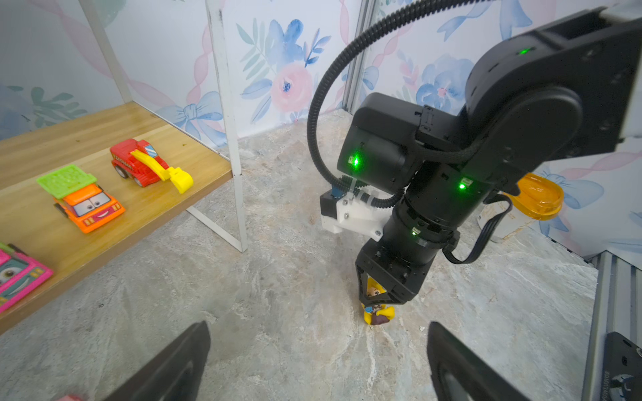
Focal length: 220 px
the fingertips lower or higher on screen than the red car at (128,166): lower
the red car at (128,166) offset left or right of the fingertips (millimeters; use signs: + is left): 168
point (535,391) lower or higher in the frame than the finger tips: lower
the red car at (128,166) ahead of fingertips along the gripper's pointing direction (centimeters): 13.7
